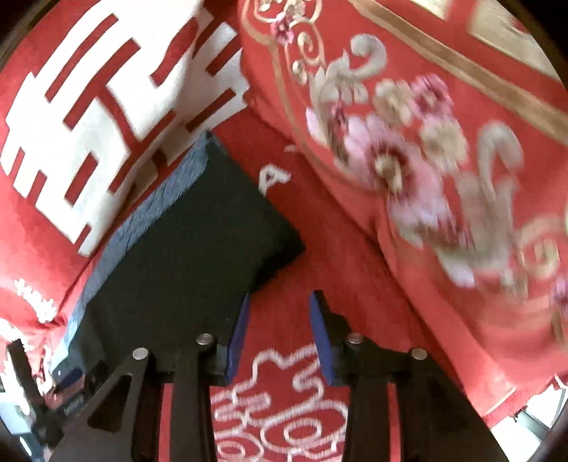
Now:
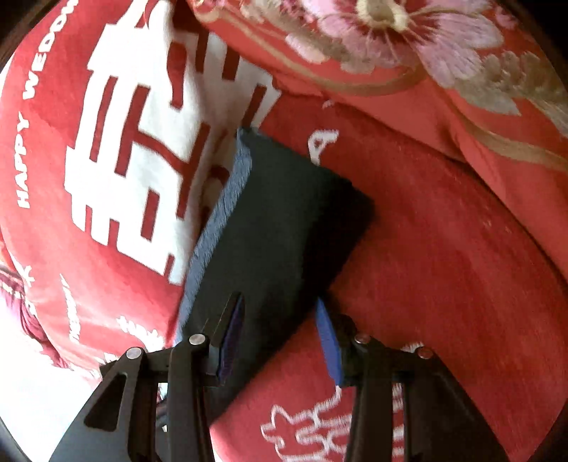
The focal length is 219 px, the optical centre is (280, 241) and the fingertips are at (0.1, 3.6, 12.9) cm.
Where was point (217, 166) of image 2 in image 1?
[159, 150]
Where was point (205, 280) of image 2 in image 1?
[123, 263]
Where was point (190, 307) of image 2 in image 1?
[101, 284]
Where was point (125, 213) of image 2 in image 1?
[55, 169]
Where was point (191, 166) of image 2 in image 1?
[142, 146]
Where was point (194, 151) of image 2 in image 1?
[151, 133]
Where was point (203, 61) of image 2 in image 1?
[201, 46]
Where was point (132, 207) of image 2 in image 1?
[65, 165]
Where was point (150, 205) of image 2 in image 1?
[84, 169]
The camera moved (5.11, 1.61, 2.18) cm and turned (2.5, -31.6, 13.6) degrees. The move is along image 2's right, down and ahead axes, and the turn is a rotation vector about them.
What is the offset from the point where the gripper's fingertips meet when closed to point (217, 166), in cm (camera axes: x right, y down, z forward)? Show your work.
In image 1: (159, 150)
Lens distortion: too large to triangulate
Depth by eye ≈ 27.6 cm
Right of the camera ≈ -8.6 cm
Down from the camera ≈ -10.2 cm
Offset = (right, down, depth) - fingertips = (-8.6, -10.2, 27.6) - (0.1, 3.6, 12.9) = (-8.7, -13.8, 14.7) cm
If I closed now, would that point be between the fingertips? no
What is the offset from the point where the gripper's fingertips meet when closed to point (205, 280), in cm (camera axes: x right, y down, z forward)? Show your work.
In image 1: (123, 263)
Lens distortion: too large to triangulate
Depth by eye ≈ 23.6 cm
Right of the camera ≈ -8.5 cm
Down from the camera ≈ 4.4 cm
Offset = (right, down, depth) - fingertips = (-8.5, 4.4, 23.6) - (0.1, 3.6, 12.9) = (-8.6, 0.8, 10.7) cm
If I closed now, would that point be between the fingertips? no
